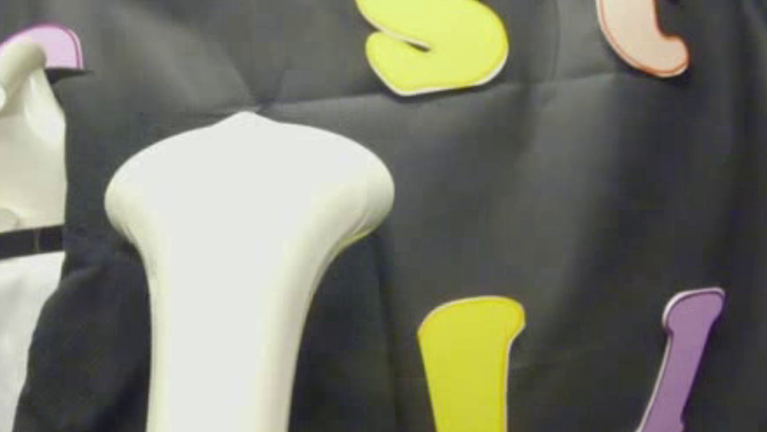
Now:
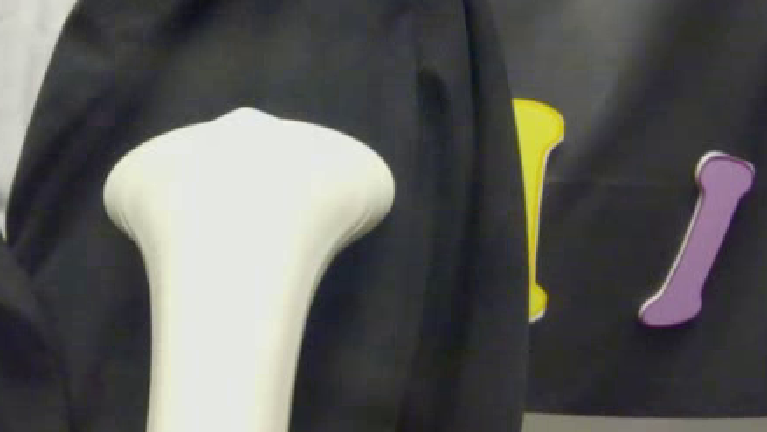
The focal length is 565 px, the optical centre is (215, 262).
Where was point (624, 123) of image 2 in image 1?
[586, 291]
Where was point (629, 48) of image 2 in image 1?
[587, 210]
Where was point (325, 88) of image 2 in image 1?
out of view
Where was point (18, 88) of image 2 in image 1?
out of view
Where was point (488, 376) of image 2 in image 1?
out of view
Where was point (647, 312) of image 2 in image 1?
out of view
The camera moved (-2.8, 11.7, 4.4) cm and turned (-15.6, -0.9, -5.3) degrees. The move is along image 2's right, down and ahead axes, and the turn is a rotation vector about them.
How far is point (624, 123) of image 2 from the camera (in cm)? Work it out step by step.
In image 1: (586, 291)
Lens distortion: too large to triangulate
Depth by eye ≈ 53.1 cm
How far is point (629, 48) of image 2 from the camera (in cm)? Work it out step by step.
In image 1: (587, 210)
Lens distortion: too large to triangulate
Depth by eye ≈ 49.6 cm
